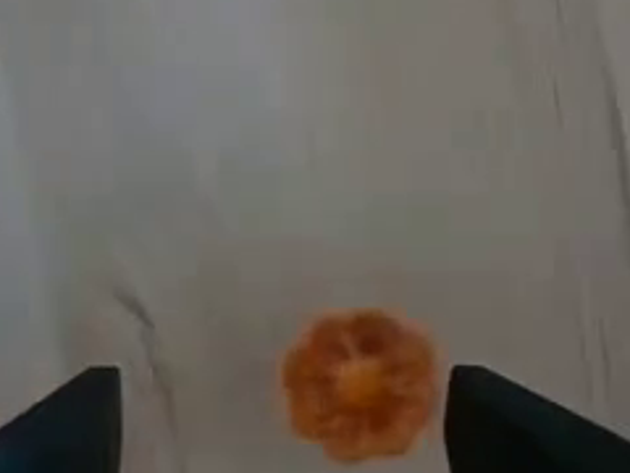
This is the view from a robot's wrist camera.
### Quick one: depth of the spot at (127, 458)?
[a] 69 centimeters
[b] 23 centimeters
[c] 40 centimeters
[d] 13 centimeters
d

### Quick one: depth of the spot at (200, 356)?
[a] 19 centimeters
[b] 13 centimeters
b

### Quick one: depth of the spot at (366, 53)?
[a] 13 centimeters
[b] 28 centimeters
a

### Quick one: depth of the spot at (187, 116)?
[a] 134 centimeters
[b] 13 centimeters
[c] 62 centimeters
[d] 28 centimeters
b

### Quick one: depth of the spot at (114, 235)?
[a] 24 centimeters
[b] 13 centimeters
b

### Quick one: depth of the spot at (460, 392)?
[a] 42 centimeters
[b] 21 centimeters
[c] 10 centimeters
c

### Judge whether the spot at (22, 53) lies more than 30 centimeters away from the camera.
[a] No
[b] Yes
a

